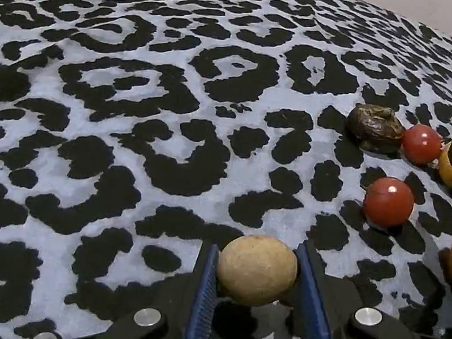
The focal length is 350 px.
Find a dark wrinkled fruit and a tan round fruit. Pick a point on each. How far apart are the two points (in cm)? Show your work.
Dark wrinkled fruit: at (375, 127), depth: about 22.3 cm
Tan round fruit: at (256, 267), depth: about 10.8 cm
Difference across the image: about 9.8 cm
Depth difference = 22.3 - 10.8 = 11.5 cm
Straight-line distance = sqrt(difference across the image^2 + depth difference^2) = sqrt(9.8^2 + 11.5^2) = 15.1 cm
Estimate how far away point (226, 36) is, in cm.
29.3
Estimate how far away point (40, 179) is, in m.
0.151
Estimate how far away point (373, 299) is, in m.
0.150
